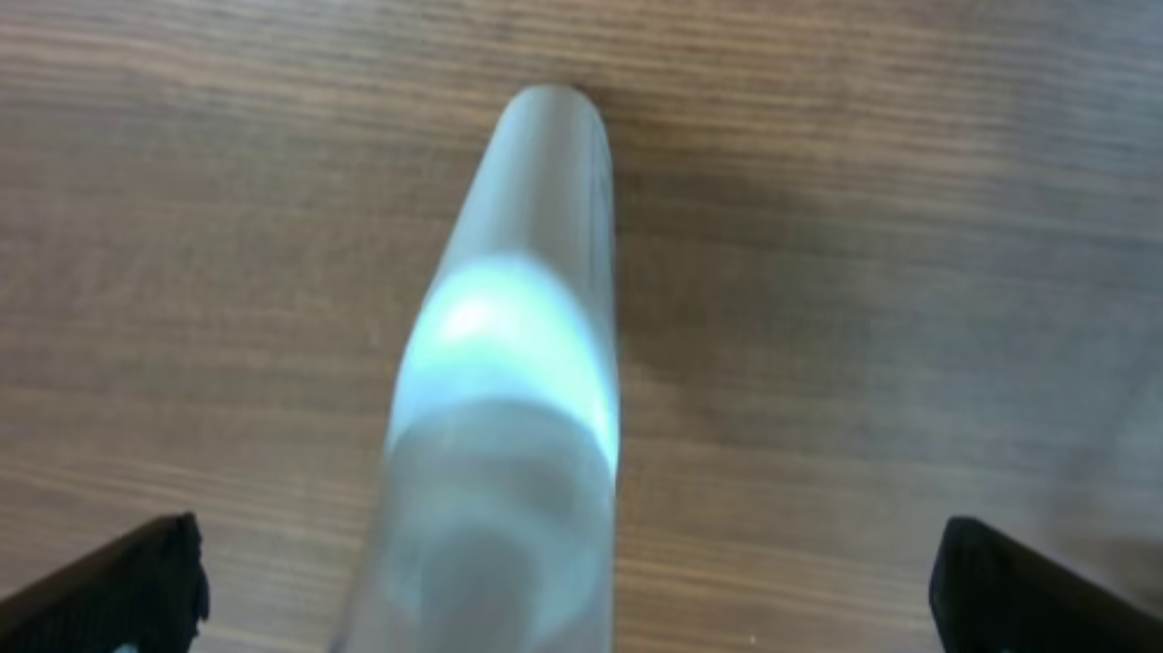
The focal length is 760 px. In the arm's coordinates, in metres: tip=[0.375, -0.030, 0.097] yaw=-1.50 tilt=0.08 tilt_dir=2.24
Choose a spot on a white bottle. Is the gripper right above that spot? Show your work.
White bottle: pixel (532, 246)
Going straight down, the gripper lands at: (597, 234)
Offset right in the picture ≈ -0.007 m
Offset up in the picture ≈ 0.033 m
Picture right, in the arm's axes = (cos(yaw), sin(yaw)) = (cos(-1.50), sin(-1.50)) = (0.071, -0.997)
Picture up, in the arm's axes = (-sin(yaw), cos(yaw)) = (0.997, 0.071)
Move = offset right × picture right + offset up × picture up = -0.007 × (0.071, -0.997) + 0.033 × (0.997, 0.071) = (0.032, 0.009) m
New position = tip + move = (0.375, -0.030) + (0.032, 0.009) = (0.407, -0.021) m
Distance to move = √(0.032² + 0.009²) = 0.033 m
Lined up (within 0.02 m)? 0.033 ≥ 0.02, so no
